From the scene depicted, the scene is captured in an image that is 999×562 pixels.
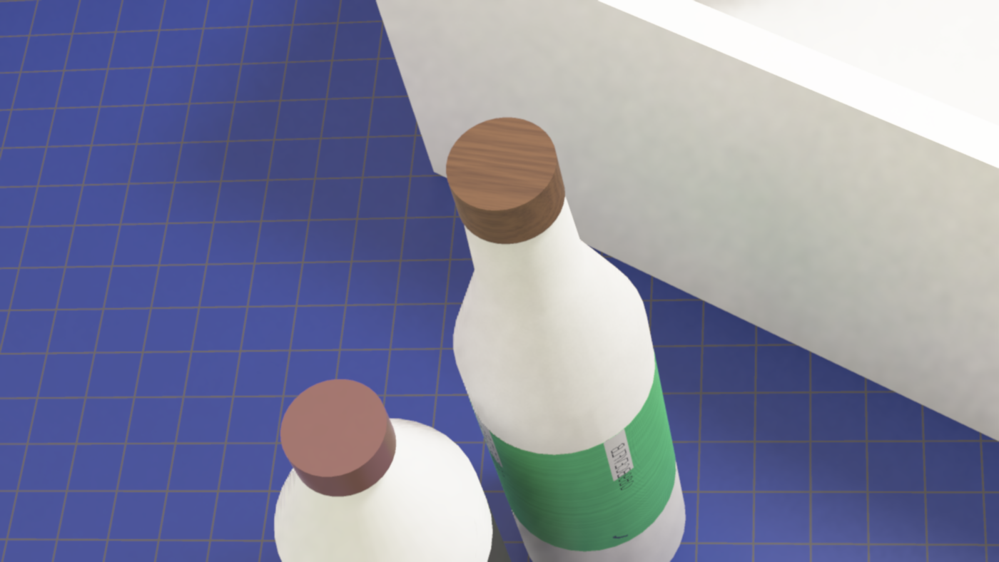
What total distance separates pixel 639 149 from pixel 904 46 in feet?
0.547

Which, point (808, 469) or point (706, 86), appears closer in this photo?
point (706, 86)

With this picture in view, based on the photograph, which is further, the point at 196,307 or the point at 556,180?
the point at 196,307

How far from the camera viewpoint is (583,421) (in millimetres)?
609

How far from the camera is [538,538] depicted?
69.4 cm

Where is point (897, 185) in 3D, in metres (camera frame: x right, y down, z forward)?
(0.123, -0.029, 0.628)

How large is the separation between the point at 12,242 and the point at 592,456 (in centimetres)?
32.4

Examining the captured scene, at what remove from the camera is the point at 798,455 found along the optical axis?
2.421 feet

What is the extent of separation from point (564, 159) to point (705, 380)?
98 mm

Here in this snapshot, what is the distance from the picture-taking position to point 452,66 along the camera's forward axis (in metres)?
0.742

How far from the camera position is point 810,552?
718 mm

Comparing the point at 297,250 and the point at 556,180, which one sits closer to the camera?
the point at 556,180

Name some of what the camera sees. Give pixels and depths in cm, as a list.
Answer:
- bottle [559, 362]: 59.1 cm

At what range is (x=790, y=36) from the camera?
0.831 m

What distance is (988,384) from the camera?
27.49 inches

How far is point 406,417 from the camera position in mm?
772

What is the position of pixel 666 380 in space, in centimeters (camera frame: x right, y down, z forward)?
(6.3, 3.7, 76.2)

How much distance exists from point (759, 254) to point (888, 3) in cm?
16.7
